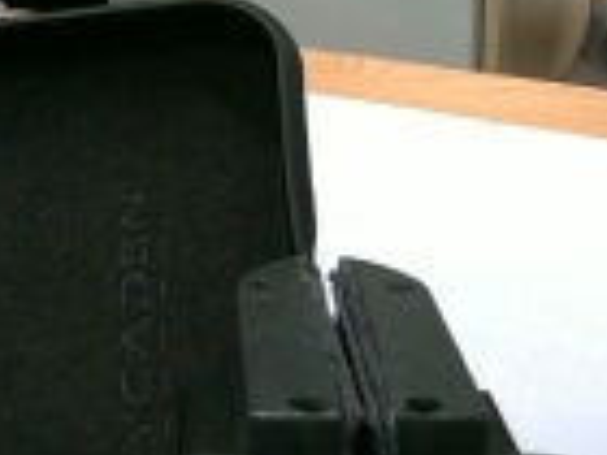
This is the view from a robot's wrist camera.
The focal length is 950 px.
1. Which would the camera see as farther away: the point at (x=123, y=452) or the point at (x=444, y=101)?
The point at (x=444, y=101).
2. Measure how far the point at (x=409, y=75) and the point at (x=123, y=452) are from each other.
39 centimeters.
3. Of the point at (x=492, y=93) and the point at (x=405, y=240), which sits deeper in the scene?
The point at (x=492, y=93).
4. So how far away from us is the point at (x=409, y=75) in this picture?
52 centimeters.
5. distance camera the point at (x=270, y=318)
10 centimeters.
